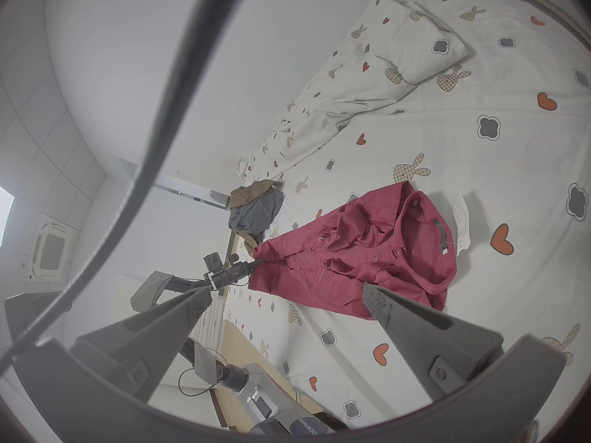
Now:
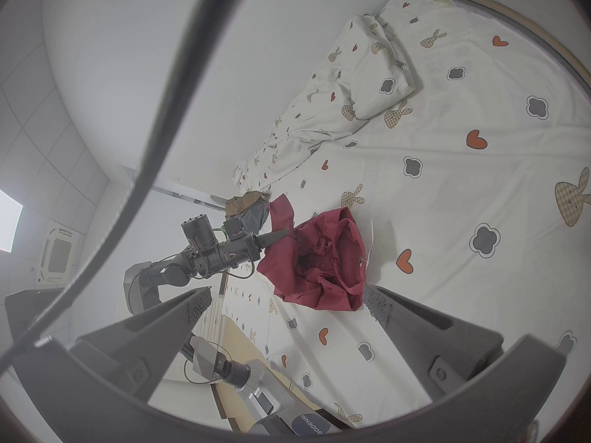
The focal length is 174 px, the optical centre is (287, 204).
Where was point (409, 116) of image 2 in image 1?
[468, 79]
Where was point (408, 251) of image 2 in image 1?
[504, 226]
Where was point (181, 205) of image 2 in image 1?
[180, 202]
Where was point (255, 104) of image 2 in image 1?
[266, 87]
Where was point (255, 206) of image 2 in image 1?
[266, 196]
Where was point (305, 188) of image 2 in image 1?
[334, 169]
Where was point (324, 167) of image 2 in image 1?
[361, 142]
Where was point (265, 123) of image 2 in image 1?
[275, 109]
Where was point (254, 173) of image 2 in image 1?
[262, 163]
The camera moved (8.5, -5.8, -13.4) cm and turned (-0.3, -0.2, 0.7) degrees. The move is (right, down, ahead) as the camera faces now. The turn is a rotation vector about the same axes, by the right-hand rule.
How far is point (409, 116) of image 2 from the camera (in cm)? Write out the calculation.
Same point in image 1: (468, 79)
Lens distortion: too large to triangulate
Estimated depth ≈ 33.2 cm
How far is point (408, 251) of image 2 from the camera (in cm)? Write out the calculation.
Same point in image 1: (504, 226)
Lens distortion: too large to triangulate
Estimated depth ≈ 27.0 cm
